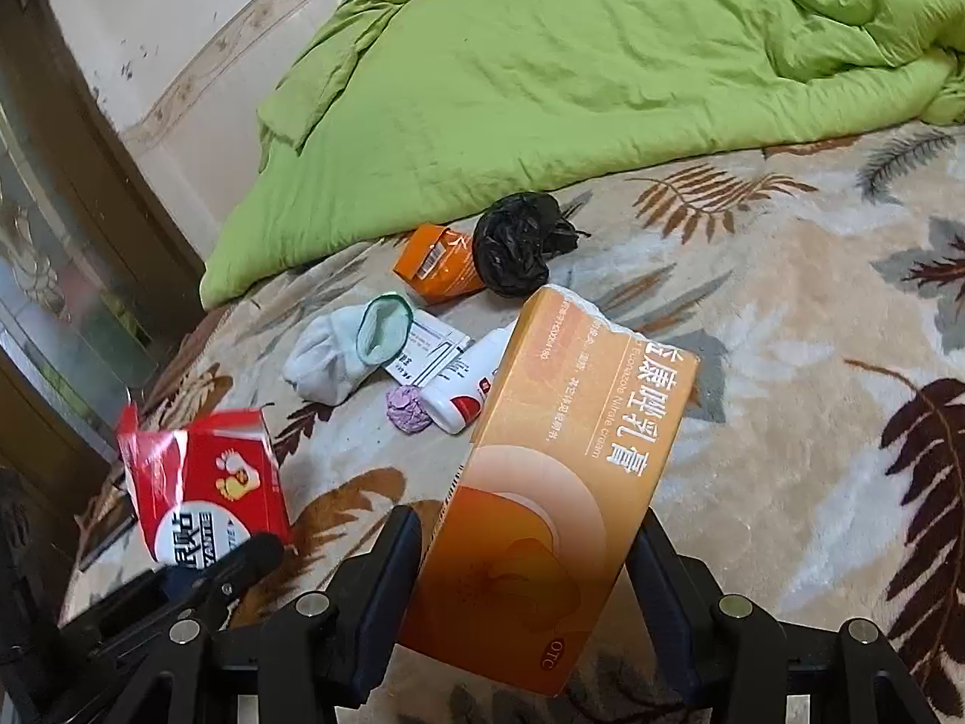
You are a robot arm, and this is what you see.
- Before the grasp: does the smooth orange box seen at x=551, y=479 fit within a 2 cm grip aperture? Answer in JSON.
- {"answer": false}
